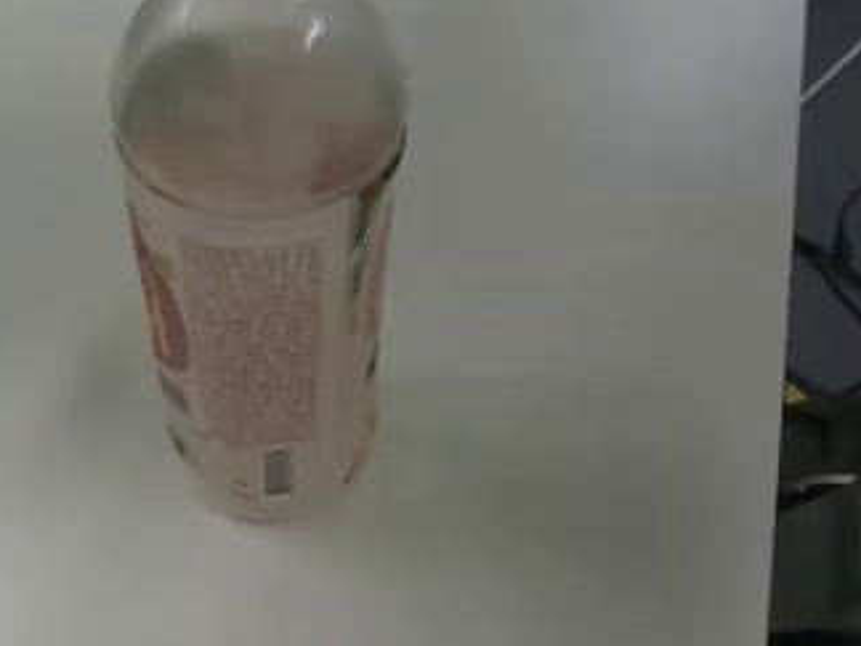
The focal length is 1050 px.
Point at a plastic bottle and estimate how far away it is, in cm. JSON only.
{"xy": [259, 128], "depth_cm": 21.2}
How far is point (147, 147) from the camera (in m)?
0.219
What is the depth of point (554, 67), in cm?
47.2
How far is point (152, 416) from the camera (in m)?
0.365
